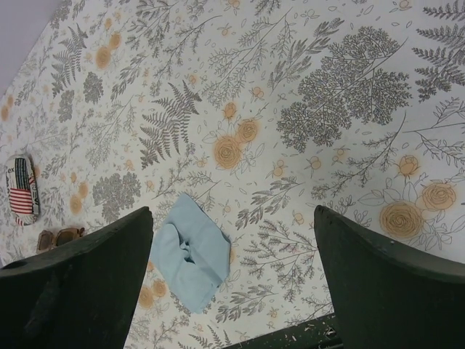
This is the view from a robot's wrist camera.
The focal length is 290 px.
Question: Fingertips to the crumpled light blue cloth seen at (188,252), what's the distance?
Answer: The crumpled light blue cloth seen at (188,252) is 29.4 centimetres away.

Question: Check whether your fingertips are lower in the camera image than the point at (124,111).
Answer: Yes.

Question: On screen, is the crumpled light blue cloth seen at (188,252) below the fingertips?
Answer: Yes.

